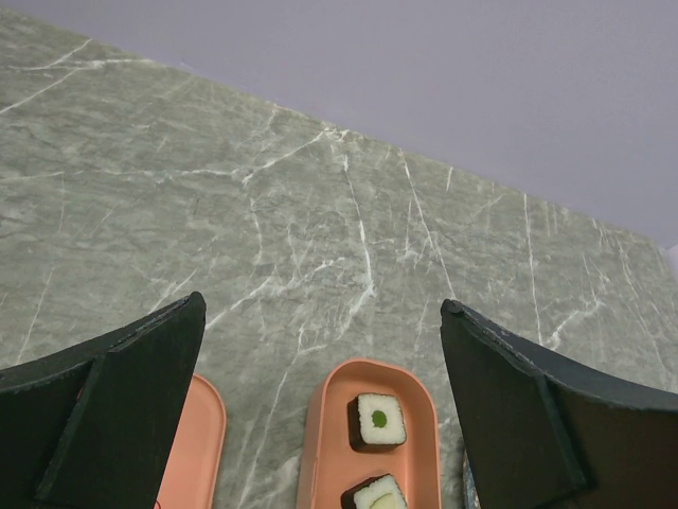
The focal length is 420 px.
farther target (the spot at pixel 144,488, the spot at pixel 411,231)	the spot at pixel 411,231
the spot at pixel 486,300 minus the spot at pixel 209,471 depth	22.0 cm
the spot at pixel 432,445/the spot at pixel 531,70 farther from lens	the spot at pixel 531,70
